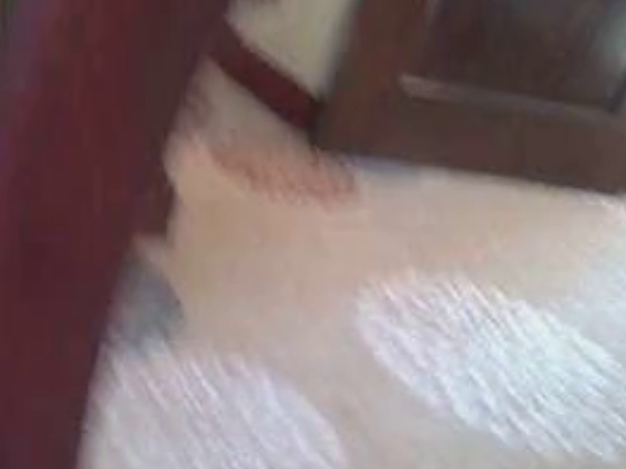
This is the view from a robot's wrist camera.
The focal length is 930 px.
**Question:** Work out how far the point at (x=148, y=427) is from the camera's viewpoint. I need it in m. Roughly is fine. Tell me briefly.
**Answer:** About 1.0 m.

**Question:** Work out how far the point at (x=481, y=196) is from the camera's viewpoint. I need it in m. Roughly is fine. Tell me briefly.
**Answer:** About 2.0 m.

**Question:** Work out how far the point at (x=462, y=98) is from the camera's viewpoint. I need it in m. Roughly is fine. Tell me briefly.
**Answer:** About 2.0 m.

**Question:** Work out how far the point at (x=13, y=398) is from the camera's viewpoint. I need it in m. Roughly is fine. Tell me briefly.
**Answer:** About 0.4 m.

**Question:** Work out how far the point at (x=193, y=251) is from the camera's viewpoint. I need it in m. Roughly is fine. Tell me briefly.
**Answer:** About 1.4 m.

